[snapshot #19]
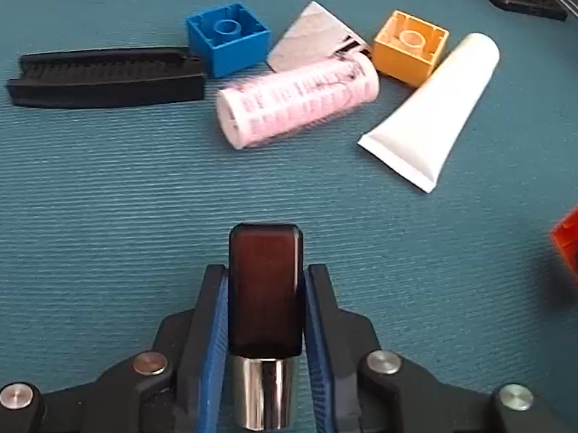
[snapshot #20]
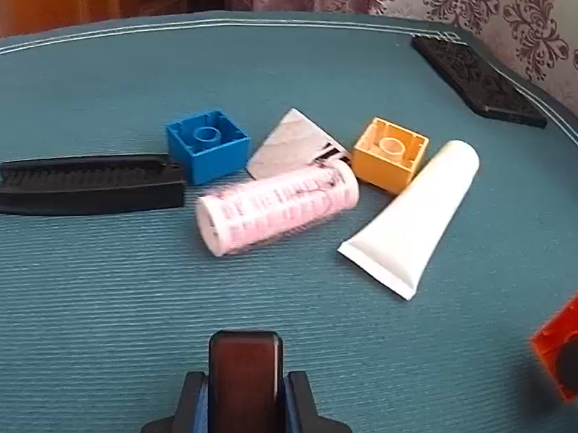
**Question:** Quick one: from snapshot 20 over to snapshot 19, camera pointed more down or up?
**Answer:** Down.

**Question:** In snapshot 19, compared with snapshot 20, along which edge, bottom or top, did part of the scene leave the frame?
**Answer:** Top.

